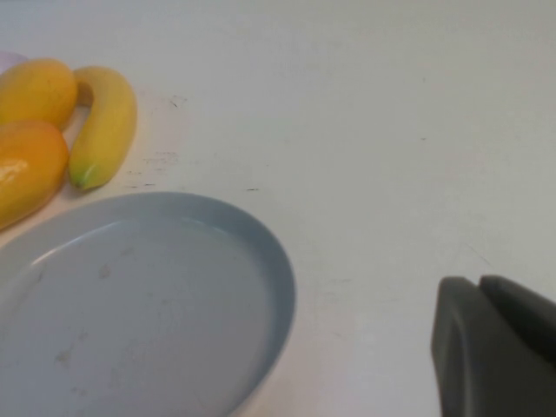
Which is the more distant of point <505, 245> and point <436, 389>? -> point <505, 245>
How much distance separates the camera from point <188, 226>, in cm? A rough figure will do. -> 32cm
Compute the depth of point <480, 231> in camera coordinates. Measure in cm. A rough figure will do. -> 31cm
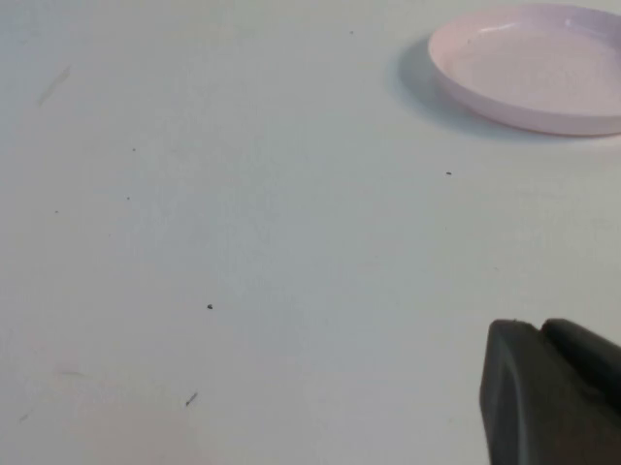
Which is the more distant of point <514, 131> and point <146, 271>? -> point <514, 131>
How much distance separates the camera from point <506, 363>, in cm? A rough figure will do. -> 9cm
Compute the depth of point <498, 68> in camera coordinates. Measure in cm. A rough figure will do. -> 40cm
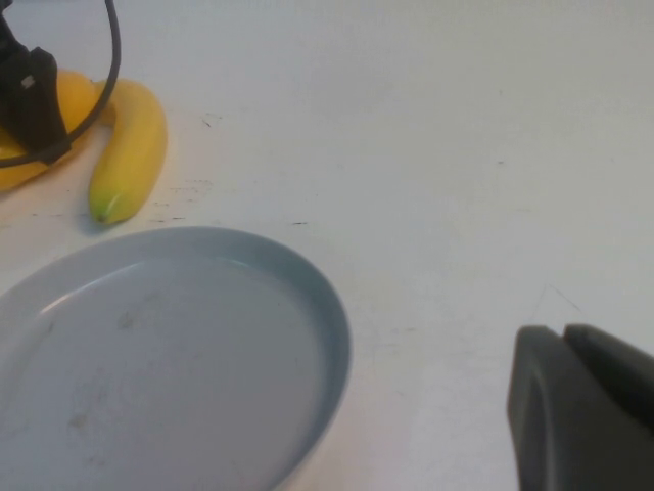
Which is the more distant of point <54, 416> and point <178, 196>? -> point <178, 196>
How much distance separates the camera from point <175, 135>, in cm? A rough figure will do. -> 44cm
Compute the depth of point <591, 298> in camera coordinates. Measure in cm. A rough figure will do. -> 29cm
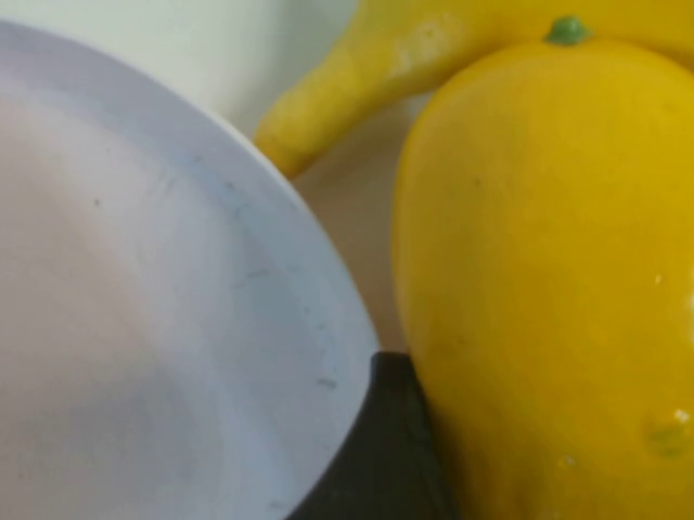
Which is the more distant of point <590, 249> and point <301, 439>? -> point <301, 439>
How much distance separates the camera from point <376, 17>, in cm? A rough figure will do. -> 11cm
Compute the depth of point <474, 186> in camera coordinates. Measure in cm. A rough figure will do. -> 10cm
